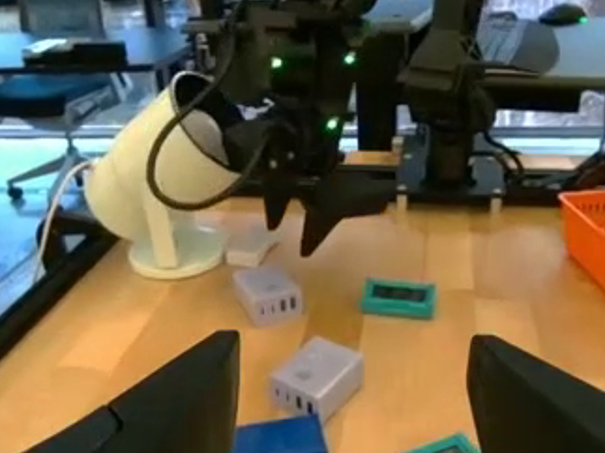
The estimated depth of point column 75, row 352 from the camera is 498 mm.
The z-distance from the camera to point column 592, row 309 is 515 mm.
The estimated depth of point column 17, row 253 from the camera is 2518 mm.
